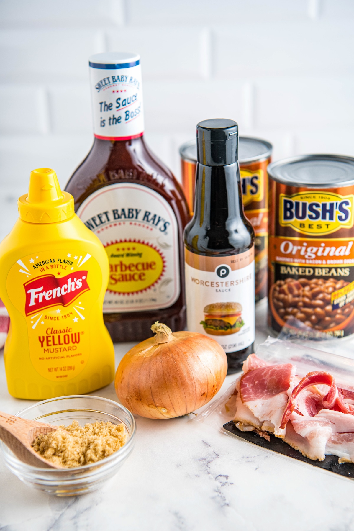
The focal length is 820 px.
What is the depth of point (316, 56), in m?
0.915
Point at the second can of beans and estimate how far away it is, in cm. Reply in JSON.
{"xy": [251, 195], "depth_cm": 77.6}
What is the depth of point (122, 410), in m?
0.653
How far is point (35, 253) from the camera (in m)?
0.667
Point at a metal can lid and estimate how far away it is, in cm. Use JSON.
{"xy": [244, 150], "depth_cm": 79.7}
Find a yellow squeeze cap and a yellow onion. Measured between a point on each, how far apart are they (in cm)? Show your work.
Yellow squeeze cap: pixel (45, 199), depth: about 66.3 cm
Yellow onion: pixel (170, 373), depth: about 64.6 cm
Difference across the image: about 17.1 cm
Depth difference = 66.3 - 64.6 = 1.7 cm
Straight-line distance = sqrt(difference across the image^2 + depth difference^2) = sqrt(17.1^2 + 1.7^2) = 17.2 cm
